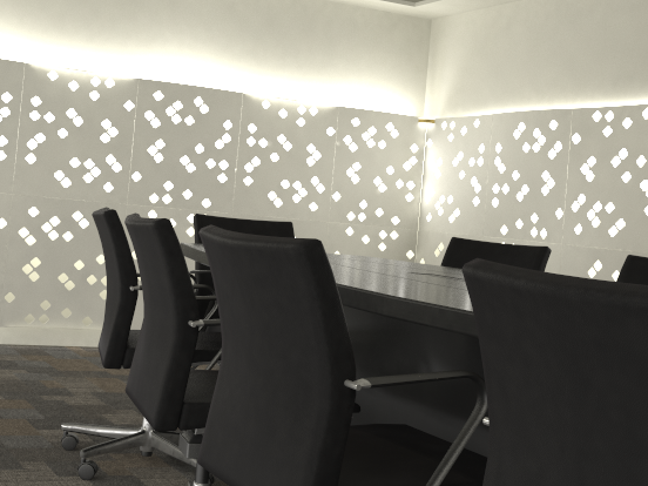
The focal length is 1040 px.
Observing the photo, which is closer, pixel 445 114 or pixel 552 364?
pixel 552 364

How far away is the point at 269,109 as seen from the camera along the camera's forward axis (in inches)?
222

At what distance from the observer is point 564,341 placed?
120 centimetres

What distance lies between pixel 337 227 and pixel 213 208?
77cm

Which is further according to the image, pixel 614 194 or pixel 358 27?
pixel 358 27

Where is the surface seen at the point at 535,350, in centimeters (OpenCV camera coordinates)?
(24, 12, 125)

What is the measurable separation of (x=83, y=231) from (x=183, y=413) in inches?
122

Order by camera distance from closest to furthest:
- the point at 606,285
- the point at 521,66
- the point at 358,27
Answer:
the point at 606,285
the point at 521,66
the point at 358,27

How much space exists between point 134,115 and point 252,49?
2.79 feet

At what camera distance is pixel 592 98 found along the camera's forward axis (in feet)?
16.7

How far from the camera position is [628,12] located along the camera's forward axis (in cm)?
492

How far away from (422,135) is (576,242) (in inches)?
55.4

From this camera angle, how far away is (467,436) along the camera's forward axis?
1.71 metres

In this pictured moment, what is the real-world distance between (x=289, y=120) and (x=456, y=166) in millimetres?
965

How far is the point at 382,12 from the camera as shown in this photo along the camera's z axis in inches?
240

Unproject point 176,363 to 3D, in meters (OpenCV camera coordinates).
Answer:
(-0.31, 0.25, 2.20)

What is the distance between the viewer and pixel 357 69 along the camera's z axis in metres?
6.05

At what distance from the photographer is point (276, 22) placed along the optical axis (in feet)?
18.9

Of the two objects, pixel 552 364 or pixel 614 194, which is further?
pixel 614 194

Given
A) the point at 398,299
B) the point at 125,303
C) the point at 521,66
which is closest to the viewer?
the point at 398,299

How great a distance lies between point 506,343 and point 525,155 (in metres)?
4.18

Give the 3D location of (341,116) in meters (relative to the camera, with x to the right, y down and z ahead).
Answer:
(0.09, -0.71, 5.85)

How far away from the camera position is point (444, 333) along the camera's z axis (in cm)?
231
